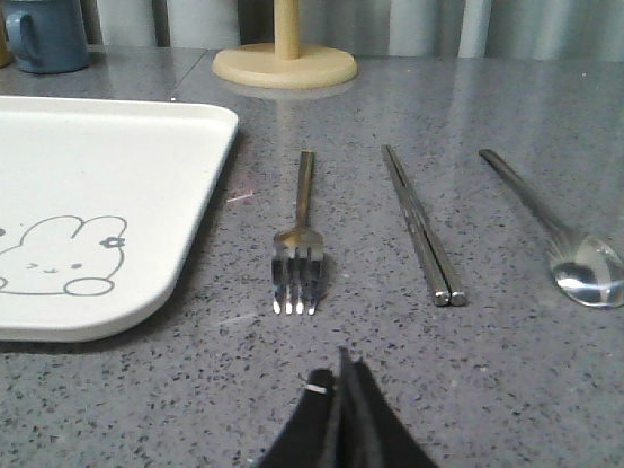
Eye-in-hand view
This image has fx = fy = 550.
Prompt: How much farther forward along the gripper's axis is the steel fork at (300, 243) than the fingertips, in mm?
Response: 156 millimeters

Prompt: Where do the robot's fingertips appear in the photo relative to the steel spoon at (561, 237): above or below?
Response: below

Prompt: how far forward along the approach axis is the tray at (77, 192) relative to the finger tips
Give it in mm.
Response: 214 millimeters

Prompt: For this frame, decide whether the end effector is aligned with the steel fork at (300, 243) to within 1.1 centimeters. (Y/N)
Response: N

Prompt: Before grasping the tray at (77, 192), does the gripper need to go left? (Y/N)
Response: Y

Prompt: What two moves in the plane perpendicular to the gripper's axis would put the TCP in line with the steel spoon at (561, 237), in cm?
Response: 11.7 centimeters right; 2.3 centimeters down

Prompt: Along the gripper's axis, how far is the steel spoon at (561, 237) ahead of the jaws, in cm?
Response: 18.4 centimeters

